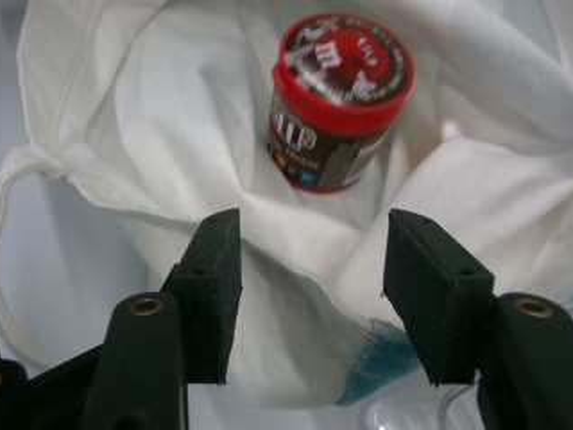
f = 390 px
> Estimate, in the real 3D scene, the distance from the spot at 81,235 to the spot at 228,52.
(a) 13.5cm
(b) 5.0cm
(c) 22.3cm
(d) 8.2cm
(a)
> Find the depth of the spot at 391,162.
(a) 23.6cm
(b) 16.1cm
(a)
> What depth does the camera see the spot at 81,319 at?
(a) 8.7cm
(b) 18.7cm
(b)
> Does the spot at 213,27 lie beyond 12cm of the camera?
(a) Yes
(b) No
(a)
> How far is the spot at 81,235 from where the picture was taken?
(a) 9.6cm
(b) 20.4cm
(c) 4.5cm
(b)
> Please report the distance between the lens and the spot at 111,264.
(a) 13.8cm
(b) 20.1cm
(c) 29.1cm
(b)
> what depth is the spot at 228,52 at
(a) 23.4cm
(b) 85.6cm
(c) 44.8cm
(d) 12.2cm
(a)
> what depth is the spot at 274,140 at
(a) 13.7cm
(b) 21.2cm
(b)
